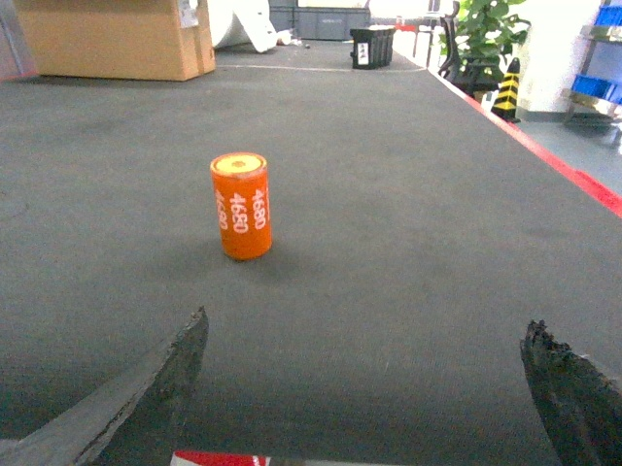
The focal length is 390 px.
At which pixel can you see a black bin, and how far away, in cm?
(370, 44), 139.7 cm

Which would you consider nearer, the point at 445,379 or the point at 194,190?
the point at 445,379

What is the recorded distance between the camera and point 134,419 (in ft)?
0.22

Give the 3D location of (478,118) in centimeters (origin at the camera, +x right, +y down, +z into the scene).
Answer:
(34.3, -26.4, 83.4)

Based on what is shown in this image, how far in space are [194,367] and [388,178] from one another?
46.1cm

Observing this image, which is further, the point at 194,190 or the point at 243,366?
the point at 194,190

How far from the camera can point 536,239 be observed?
0.39 metres

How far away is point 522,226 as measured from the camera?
409 mm

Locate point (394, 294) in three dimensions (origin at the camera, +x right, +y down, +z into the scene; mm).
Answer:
(60, 42, 308)

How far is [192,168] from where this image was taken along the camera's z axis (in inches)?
21.06

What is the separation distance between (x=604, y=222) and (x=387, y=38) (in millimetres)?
1287

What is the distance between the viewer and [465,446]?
24.8cm

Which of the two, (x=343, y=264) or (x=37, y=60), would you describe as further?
(x=37, y=60)

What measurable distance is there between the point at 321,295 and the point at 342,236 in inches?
3.60

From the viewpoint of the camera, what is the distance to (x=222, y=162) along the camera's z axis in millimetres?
319

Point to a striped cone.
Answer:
(506, 87)

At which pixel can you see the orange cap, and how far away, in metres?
(241,205), 0.312 metres

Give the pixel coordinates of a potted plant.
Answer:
(481,38)

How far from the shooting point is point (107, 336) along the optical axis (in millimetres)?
268

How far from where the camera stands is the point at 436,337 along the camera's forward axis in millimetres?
272

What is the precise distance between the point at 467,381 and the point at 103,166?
1.708ft
